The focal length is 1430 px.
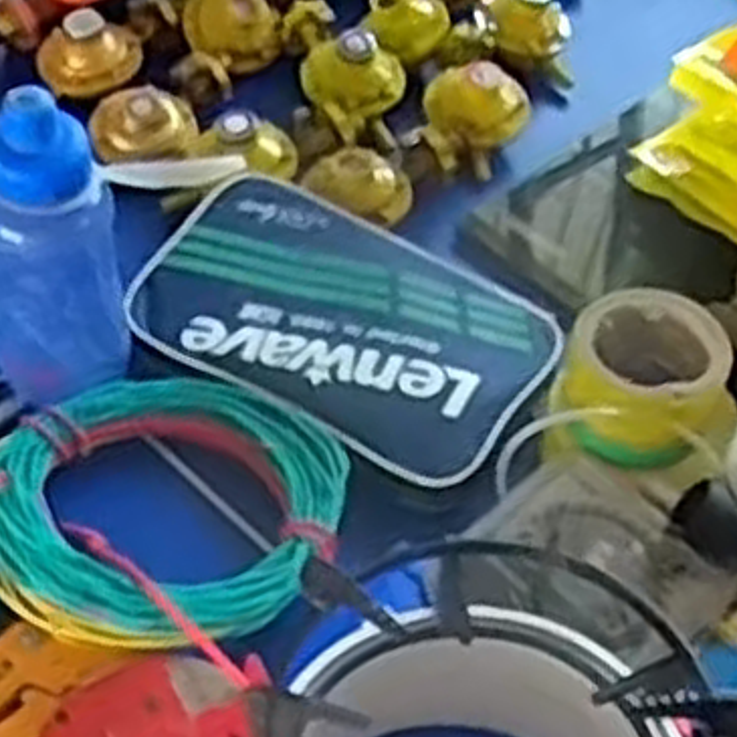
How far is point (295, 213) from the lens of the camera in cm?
105.1

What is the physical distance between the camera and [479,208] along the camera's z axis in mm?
1136

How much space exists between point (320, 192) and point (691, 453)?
0.344 metres

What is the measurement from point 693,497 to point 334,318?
0.276 m

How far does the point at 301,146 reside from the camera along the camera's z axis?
3.757ft

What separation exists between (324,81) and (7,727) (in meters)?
0.598

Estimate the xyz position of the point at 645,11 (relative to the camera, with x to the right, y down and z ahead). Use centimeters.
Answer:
(24.2, -31.1, 128.5)

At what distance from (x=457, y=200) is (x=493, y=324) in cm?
16.8

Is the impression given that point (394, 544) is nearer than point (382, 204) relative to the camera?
Yes

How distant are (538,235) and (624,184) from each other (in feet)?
0.256

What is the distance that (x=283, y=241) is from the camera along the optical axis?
3.384 ft

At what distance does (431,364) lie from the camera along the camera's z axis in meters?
0.968

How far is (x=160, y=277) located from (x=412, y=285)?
0.584 ft

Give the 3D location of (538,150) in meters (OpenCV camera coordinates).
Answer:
(0.138, -0.176, 1.185)

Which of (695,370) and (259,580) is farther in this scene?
(695,370)

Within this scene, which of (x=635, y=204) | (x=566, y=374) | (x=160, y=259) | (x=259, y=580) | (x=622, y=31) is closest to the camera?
(x=259, y=580)

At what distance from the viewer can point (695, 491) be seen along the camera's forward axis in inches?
33.94

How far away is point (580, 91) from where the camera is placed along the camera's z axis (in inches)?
47.73

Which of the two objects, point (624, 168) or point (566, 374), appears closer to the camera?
point (566, 374)

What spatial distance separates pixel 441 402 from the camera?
0.944m

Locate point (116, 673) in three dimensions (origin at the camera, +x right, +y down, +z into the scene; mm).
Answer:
(-143, 172, 797)

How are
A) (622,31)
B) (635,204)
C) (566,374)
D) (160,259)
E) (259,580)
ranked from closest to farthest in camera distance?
(259,580), (566,374), (160,259), (635,204), (622,31)

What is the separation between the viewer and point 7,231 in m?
0.873
